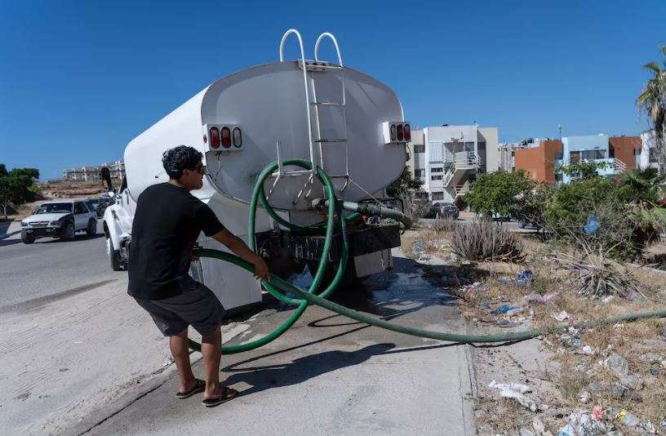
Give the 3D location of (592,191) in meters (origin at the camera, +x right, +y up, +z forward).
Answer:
(5.60, 0.57, 10.87)

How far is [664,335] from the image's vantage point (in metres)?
4.50

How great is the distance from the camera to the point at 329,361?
14.9 ft

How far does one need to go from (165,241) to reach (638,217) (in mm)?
9331

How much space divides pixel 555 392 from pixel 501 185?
1267cm

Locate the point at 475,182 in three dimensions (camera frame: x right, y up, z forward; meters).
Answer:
(5.01, 1.25, 17.72)

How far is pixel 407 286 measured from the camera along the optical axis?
7.56 meters

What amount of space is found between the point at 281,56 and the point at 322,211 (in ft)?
5.98

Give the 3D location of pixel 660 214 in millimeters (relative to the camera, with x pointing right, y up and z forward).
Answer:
(6413, 72, 9867)

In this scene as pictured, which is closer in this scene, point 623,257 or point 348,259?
point 348,259

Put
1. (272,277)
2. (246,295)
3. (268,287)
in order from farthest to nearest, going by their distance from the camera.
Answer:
(246,295) > (268,287) > (272,277)

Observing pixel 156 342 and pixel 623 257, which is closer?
pixel 156 342

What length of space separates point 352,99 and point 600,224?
3.90m

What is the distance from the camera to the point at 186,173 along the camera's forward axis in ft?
12.2

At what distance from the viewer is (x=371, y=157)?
6281 mm

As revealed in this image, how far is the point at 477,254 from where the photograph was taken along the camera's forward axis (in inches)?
368

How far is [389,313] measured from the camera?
19.8ft

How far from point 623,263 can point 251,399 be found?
5.68 m

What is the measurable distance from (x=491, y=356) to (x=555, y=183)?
11779 mm

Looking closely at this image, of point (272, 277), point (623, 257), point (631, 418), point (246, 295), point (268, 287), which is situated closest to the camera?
point (631, 418)

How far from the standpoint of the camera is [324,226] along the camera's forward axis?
19.2ft

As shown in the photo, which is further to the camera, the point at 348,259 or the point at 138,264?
the point at 348,259

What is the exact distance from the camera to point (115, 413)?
374cm
